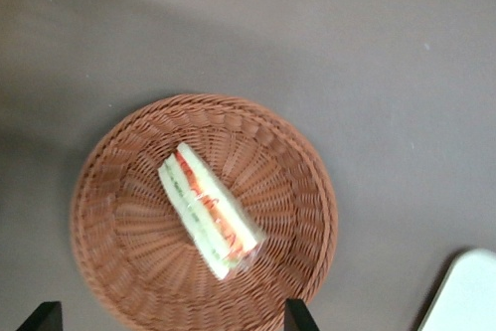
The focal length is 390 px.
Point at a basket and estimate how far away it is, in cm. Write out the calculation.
Pixel: (138, 279)
Endpoints: (106, 307), (301, 135)
Span in the image = √((301 − 106)² + (307 − 135)²) = 260 px
True span ≈ 29.0 cm
Distance from the camera = focal length × true span ÷ span in the image = 390 × 29.0 ÷ 260 = 43.5 cm
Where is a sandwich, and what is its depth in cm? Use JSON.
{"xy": [209, 212], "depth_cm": 37.3}
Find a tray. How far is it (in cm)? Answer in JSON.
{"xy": [495, 329], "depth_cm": 50.8}
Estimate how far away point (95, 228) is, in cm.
43.9
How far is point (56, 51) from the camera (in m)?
0.45
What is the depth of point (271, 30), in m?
0.45
